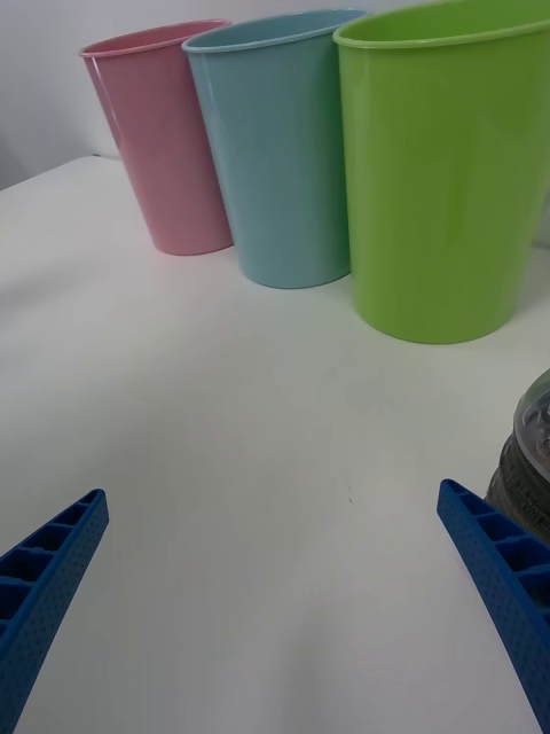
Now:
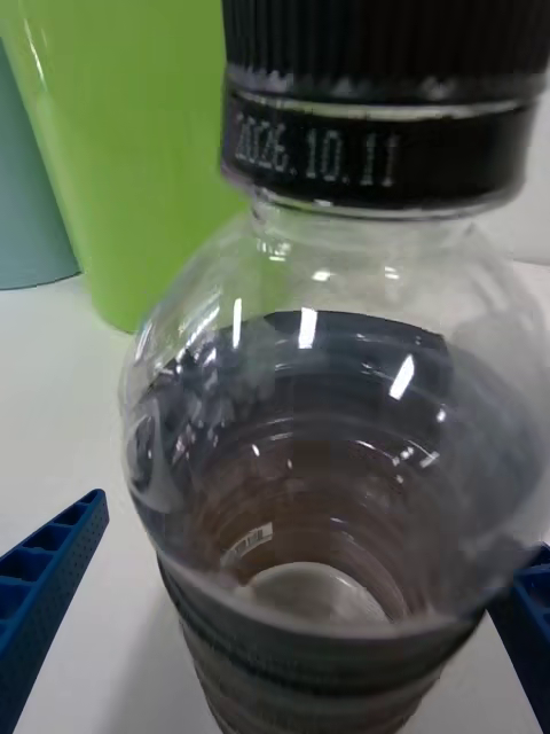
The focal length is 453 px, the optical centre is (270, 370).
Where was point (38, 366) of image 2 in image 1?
[325, 352]
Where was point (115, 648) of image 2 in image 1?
[412, 543]
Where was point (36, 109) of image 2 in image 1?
[365, 182]
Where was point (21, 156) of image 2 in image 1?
[323, 196]
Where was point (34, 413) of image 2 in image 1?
[331, 388]
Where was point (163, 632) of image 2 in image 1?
[441, 541]
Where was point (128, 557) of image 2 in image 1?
[413, 494]
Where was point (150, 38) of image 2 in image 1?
[470, 147]
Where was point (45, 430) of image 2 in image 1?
[341, 401]
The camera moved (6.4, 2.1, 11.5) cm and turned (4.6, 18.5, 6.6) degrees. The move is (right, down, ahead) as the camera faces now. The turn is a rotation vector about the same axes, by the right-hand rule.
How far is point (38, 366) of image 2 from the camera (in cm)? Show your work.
In image 1: (325, 352)
Lens distortion: small
Without the rotation = (325, 352) rotated by (-4.6, -18.5, -6.6) degrees = (177, 391)
Disparity in x = 177 - 38 = 139 px
Pixels from centre = 177 - 270 = -93 px
Depth = (focal length * move right - pixels from centre * move ahead) / disparity = (453 * 6.4 - (-93) * 11.5) / 139 = (2899.2 - (-1069.5)) / 139 = 3968.7 / 139 = 28.6 cm
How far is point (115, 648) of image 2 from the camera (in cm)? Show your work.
In image 1: (412, 543)
Lens distortion: small
Without the rotation = (412, 543) rotated by (-4.6, -18.5, -6.6) degrees = (284, 567)
Disparity in x = 284 - 115 = 169 px
Pixels from centre = 284 - 270 = 14 px
Depth = (focal length * move right - pixels from centre * move ahead) / disparity = (453 * 6.4 - 14 * 11.5) / 169 = (2899.2 - 161) / 169 = 2738.2 / 169 = 16.2 cm
